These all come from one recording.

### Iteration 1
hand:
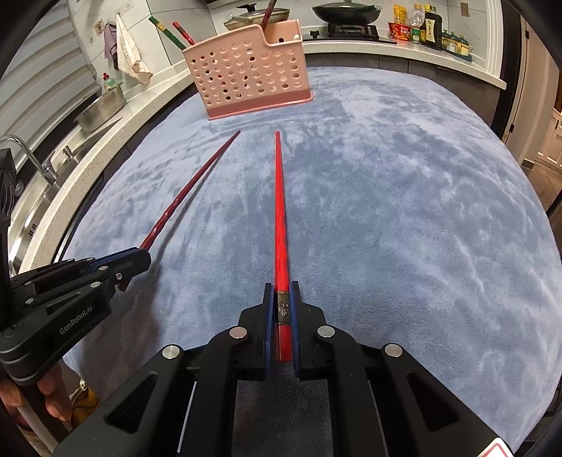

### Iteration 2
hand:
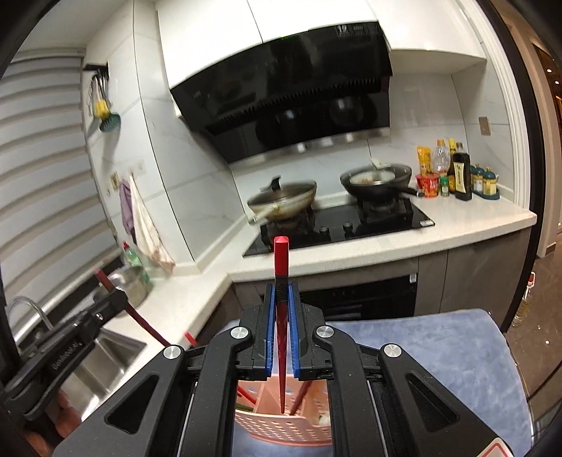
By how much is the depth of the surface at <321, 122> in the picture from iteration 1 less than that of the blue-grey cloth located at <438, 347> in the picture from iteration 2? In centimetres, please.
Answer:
6.2 cm

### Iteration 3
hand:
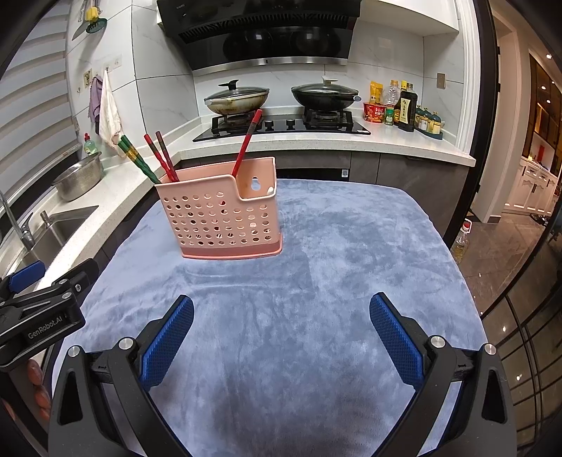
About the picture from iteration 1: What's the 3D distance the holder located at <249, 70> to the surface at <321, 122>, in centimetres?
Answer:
14.4 cm
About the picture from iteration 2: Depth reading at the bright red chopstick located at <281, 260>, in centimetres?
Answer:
11.1 cm
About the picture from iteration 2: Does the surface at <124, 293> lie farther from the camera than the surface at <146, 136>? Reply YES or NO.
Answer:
NO
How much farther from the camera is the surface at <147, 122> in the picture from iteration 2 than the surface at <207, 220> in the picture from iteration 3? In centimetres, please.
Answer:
30.7 cm
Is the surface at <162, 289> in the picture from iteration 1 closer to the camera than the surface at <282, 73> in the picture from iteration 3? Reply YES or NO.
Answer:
YES
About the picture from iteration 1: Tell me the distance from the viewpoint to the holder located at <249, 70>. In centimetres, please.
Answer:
25.3 cm
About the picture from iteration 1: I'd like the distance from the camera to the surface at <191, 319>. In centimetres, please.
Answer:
13.9 cm
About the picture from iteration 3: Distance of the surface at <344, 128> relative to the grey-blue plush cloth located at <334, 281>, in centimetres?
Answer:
77.0 cm
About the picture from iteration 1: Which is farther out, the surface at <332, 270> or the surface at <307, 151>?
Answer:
the surface at <307, 151>
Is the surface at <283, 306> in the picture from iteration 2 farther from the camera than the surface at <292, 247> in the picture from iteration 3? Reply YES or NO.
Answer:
NO
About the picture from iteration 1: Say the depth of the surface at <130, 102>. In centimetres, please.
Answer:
61.5 cm
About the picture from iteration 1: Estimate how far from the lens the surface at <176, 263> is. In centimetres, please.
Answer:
16.9 cm
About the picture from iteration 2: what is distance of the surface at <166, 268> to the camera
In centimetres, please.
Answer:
82.9 cm
